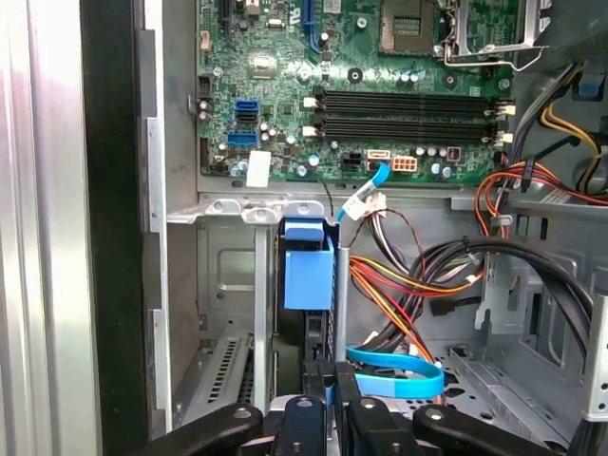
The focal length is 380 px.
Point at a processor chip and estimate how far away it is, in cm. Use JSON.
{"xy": [406, 30], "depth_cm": 29.4}
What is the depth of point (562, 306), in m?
0.22
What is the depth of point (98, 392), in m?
0.15
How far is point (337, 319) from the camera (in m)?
0.18
